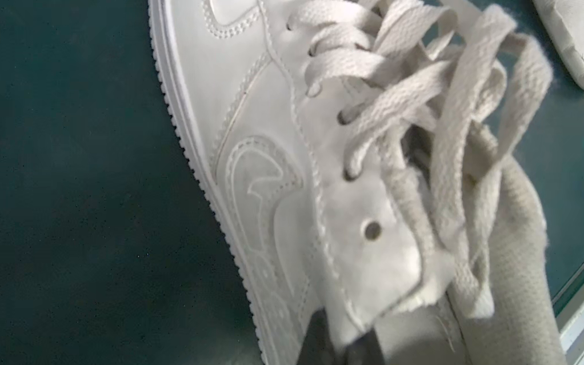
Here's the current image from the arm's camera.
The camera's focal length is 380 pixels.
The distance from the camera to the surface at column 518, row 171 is 9.5 cm.
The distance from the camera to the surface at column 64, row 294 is 15.5 cm.
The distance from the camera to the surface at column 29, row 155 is 15.5 cm.
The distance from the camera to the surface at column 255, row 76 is 12.6 cm.
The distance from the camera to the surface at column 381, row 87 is 10.8 cm.
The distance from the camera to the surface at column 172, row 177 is 16.7 cm.
